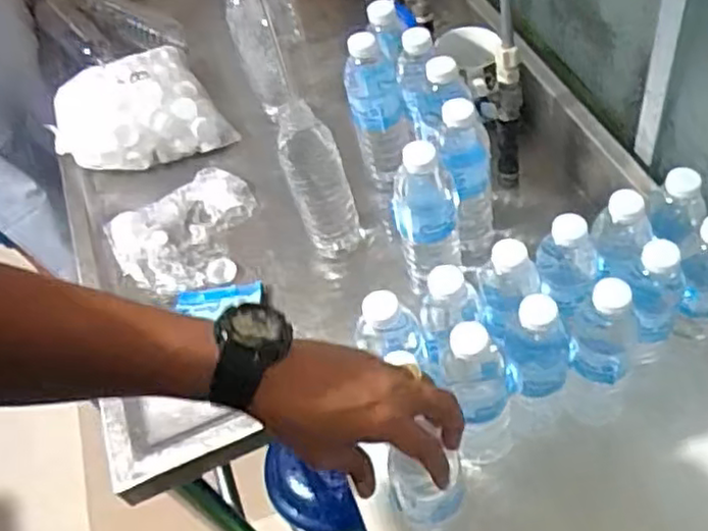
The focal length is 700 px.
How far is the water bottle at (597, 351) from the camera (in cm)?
66.9
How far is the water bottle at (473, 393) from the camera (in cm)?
64.0
